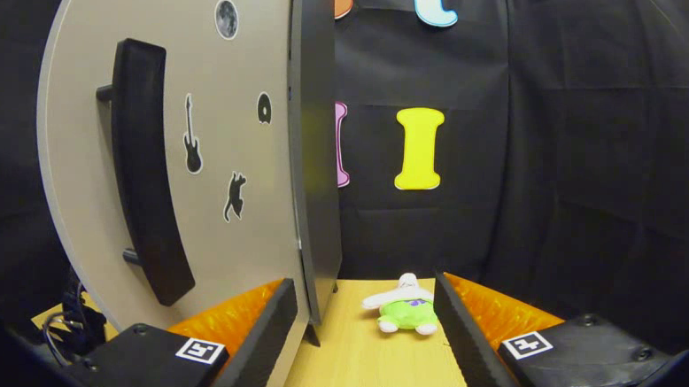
Q: How far back from the lens is pixel [423, 364] (m)? Answer in a sentence.
A: Measured from the camera, pixel [423, 364] is 0.429 metres away.
Q: What's the length of the vector from pixel [475, 67] to pixel [289, 48] (m)? Answer in a sentence.
A: Between pixel [475, 67] and pixel [289, 48], the distance is 0.667 metres.
Q: How far is pixel [448, 258] from where the picture was taken (m)? Answer in a sentence.
A: In this image, the depth of pixel [448, 258] is roughly 0.928 metres.
Q: What's the distance to pixel [309, 53] from the camera position (m)? Answer in a sentence.
A: The estimated depth of pixel [309, 53] from the camera is 0.369 metres.
